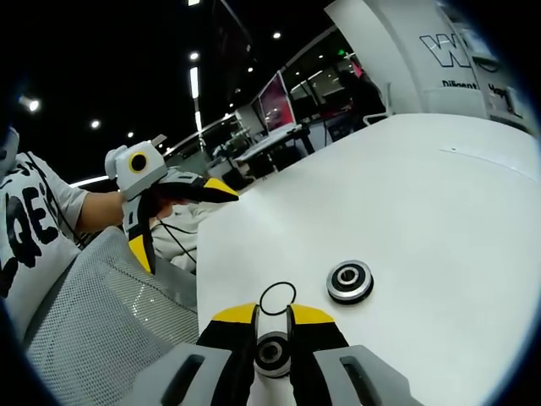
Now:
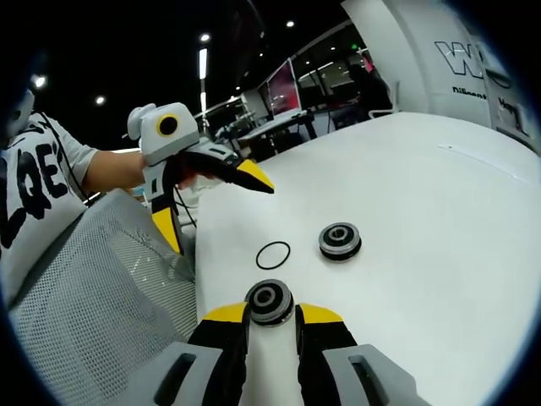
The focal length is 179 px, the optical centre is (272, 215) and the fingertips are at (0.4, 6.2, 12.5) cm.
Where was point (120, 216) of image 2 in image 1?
[116, 256]
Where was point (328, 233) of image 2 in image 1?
[337, 275]
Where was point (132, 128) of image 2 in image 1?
[109, 168]
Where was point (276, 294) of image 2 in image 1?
[283, 350]
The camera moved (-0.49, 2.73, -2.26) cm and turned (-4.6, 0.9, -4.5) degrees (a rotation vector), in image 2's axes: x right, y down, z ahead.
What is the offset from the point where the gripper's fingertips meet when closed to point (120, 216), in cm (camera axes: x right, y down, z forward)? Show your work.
Match in image 1: (116, 256)
Lens distortion: too large to triangulate
Depth by eye ≈ 20.0 cm
Right of the camera ≈ -23.2 cm
Down from the camera ≈ 0.2 cm
From the fingertips = (right, down, depth) - fingertips = (-23.2, 0.2, 20.0) - (0.4, 6.2, 12.5) = (-23.6, -6.0, 7.5) cm
Between the fingers? no
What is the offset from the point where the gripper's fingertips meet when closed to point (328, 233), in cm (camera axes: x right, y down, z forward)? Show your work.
Match in image 1: (337, 275)
Lens distortion: too large to triangulate
Depth by eye ≈ 17.4 cm
Right of the camera ≈ 5.7 cm
Down from the camera ≈ 1.8 cm
From the fingertips = (right, down, depth) - fingertips = (5.7, 1.8, 17.4) - (0.4, 6.2, 12.5) = (5.3, -4.4, 4.9) cm
Between the fingers? no
